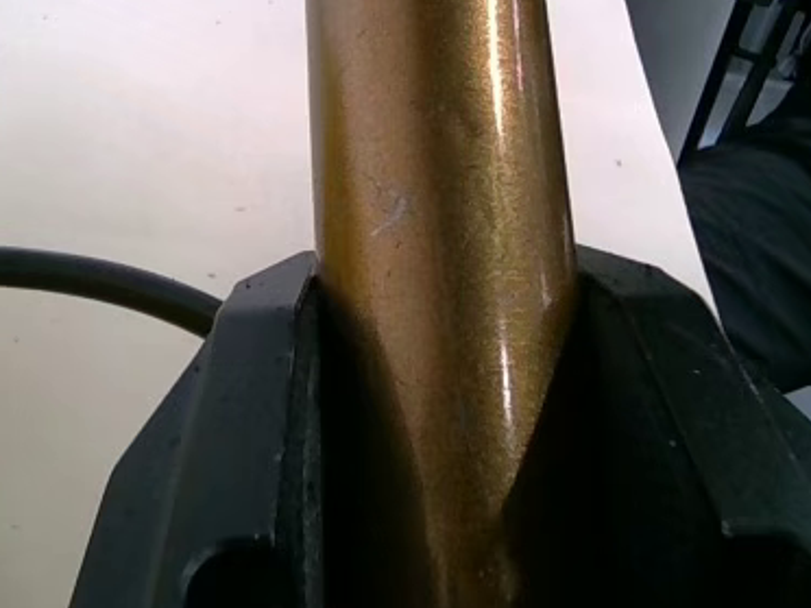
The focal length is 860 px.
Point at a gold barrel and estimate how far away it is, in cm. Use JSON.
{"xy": [445, 234], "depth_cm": 7.7}
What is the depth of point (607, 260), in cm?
8.4
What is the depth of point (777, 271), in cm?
68.3
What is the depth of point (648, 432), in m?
0.06
